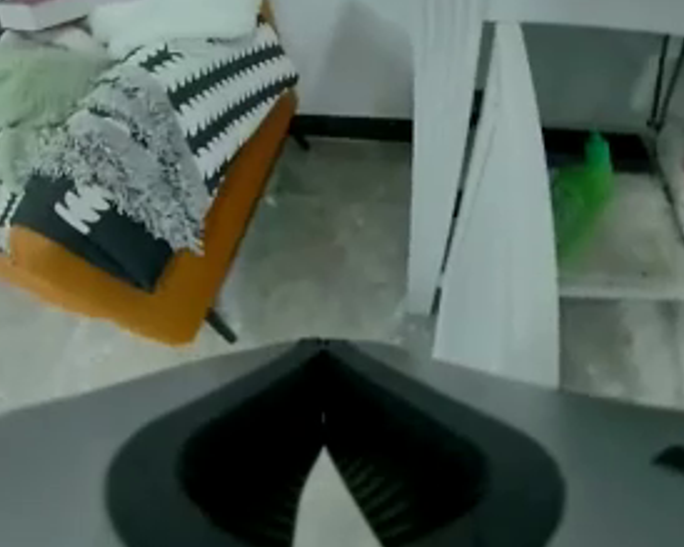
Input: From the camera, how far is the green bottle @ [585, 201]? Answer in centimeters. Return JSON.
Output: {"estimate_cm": 46}
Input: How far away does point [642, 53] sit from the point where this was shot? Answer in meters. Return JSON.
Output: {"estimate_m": 0.58}
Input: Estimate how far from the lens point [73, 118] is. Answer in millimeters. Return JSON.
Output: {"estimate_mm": 384}
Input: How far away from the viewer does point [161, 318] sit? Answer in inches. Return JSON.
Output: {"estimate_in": 23}
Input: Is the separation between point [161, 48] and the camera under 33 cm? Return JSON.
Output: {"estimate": false}
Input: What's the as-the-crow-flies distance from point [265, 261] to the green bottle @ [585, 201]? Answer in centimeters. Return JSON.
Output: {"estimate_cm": 70}
